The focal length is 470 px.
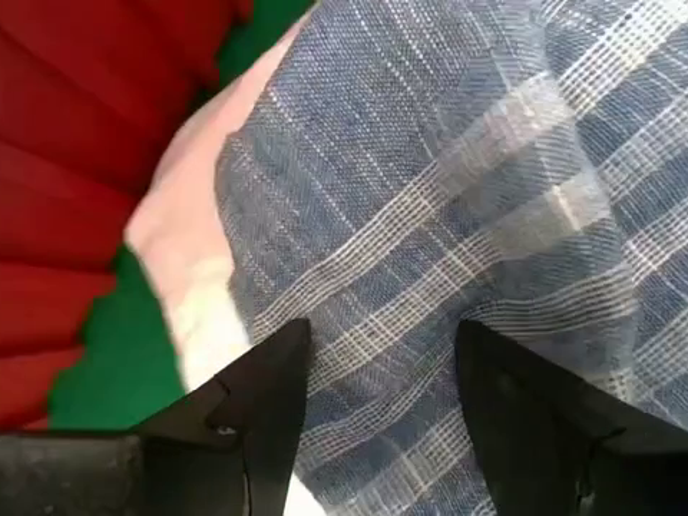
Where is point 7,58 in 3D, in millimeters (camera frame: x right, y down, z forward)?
(-76, -45, 102)

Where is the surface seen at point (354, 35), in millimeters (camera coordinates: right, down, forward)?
(2, -49, 102)

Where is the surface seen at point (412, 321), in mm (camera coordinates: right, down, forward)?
(15, 15, 107)

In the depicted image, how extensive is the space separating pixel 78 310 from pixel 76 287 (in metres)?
0.014

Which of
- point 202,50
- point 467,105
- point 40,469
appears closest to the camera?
point 40,469

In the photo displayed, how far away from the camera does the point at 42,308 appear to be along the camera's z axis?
151mm

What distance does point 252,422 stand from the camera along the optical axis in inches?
2.41

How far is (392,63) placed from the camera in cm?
10.1

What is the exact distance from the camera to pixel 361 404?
0.109 metres

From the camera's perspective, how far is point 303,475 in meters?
0.111

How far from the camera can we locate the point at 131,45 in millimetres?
132

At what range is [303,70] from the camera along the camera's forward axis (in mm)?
108

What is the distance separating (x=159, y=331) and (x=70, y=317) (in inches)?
1.30

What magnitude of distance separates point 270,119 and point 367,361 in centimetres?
6.3

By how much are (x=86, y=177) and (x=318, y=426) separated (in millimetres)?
104

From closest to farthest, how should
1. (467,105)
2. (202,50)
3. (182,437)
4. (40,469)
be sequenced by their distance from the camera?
(40,469)
(182,437)
(467,105)
(202,50)

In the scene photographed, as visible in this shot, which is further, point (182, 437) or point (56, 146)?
point (56, 146)

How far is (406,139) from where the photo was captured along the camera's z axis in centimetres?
10.3

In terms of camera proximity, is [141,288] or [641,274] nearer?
[641,274]

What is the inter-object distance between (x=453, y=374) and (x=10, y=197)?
0.121m

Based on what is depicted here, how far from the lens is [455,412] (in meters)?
0.105

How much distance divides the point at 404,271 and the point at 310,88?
48 mm

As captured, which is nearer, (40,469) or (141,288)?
(40,469)
